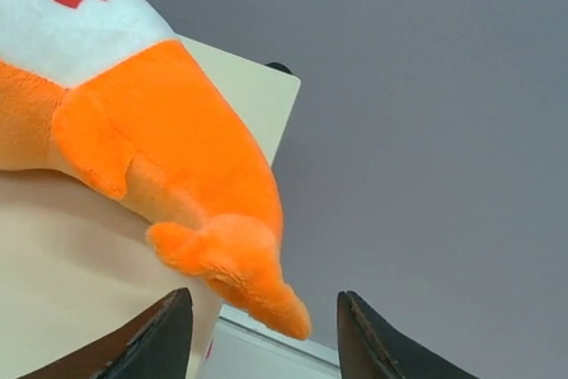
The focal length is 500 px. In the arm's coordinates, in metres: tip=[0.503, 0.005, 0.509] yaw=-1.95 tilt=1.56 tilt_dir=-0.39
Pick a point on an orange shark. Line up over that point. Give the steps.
Orange shark: at (24, 57)
Spot straight below the gripper: (226, 374)
Offset right in the picture ≈ -0.091 m
Offset up in the picture ≈ 0.076 m
Picture right, in the arm's axes = (cos(yaw), sin(yaw)) = (cos(-1.95), sin(-1.95)) = (-0.370, -0.929)
Picture up, in the arm's axes = (-sin(yaw), cos(yaw)) = (0.929, -0.370)
Move = offset right · picture right + offset up · picture up = -0.091 · (-0.370, -0.929) + 0.076 · (0.929, -0.370) = (0.104, 0.056) m
New position = tip + move = (0.503, 0.005) + (0.104, 0.056) = (0.607, 0.061) m
Length of the move = √(0.104² + 0.056²) = 0.118 m
Lined up before the move (within 0.02 m)? 0.118 ≥ 0.02, so no
